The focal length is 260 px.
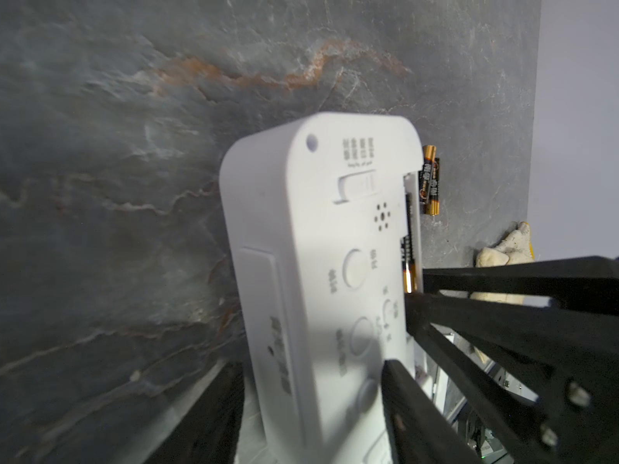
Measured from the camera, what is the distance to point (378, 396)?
0.313ft

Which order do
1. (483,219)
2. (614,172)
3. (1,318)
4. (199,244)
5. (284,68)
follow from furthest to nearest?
(614,172)
(483,219)
(284,68)
(199,244)
(1,318)

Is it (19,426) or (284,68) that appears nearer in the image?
(19,426)

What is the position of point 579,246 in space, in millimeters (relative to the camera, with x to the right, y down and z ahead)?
(525, 26, 512)

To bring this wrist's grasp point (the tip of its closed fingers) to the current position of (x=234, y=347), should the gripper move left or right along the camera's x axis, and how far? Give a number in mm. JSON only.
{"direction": "left", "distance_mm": 30}

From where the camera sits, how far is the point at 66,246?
0.236 ft

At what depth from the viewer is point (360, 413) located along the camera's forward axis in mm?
90

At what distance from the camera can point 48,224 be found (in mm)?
69

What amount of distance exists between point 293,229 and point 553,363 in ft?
0.27

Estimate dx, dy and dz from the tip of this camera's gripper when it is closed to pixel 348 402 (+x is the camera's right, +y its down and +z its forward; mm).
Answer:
(14, 2, -11)

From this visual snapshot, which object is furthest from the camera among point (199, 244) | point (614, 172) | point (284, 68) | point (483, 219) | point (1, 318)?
point (614, 172)

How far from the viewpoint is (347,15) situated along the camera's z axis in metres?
0.14

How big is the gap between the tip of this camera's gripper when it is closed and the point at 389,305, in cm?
3.9

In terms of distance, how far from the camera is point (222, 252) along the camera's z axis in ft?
0.34

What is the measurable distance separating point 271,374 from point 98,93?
0.10m

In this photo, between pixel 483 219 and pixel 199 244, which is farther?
pixel 483 219

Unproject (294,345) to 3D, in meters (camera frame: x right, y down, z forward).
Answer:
(-0.004, 0.031, 0.077)

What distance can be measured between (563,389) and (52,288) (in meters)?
0.15

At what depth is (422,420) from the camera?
0.220 ft

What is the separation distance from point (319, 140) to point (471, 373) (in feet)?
0.32

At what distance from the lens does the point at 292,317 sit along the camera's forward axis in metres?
0.07

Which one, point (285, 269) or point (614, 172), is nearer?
point (285, 269)

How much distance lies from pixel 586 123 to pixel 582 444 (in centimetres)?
65.9

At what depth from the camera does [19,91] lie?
0.210 feet

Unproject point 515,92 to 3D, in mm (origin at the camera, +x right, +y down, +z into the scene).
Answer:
(320, -204, 406)

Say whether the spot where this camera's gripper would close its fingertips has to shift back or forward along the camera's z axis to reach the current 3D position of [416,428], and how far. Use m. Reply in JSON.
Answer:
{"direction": "back", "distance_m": 0.028}

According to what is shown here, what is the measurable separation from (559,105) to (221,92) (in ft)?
2.26
